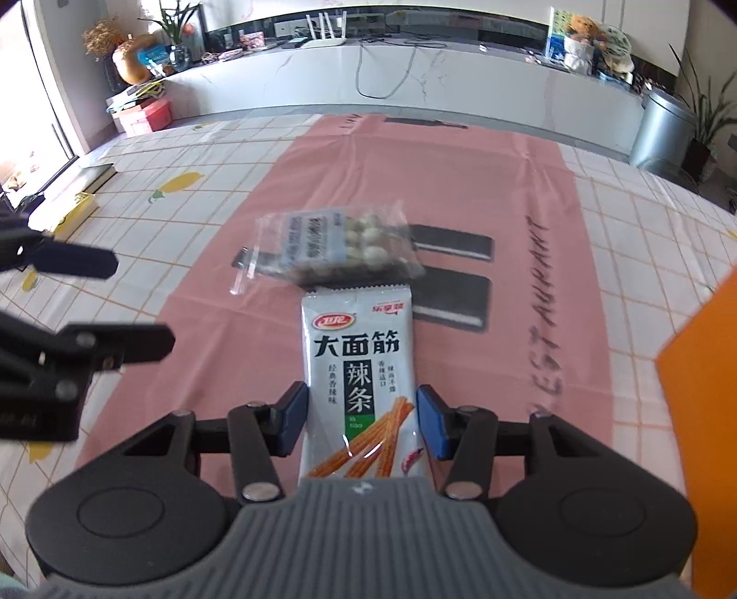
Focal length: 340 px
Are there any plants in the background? Yes, there are.
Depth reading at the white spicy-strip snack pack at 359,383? 14.1 centimetres
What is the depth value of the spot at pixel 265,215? 26.7 centimetres
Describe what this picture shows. A black gripper is at a white snack packet with Chinese writing on a covered table, with a clear bag of round pale pieces behind it.
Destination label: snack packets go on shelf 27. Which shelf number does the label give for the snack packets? The label says shelf 27.
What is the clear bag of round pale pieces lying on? It is lying on the pink part of the table covering.
